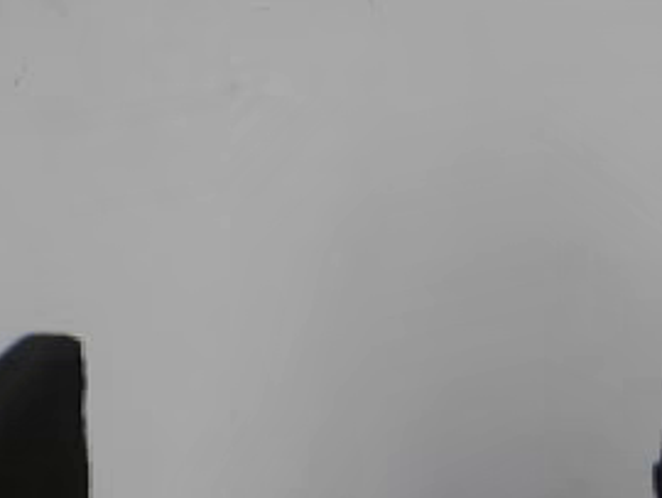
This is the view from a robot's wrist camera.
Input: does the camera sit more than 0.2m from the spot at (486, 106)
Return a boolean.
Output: true
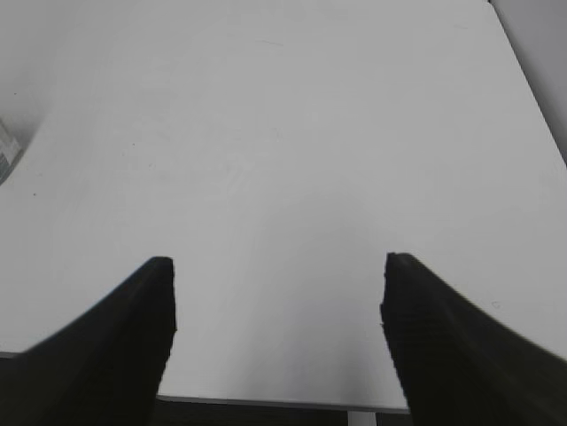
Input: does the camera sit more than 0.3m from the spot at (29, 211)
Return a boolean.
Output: true
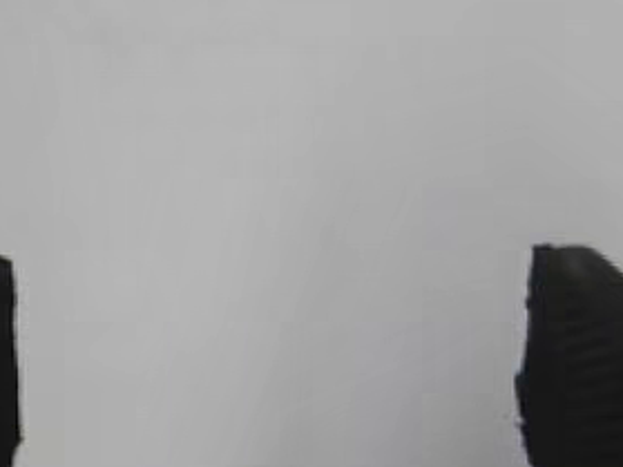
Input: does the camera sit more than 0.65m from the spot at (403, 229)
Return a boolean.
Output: false
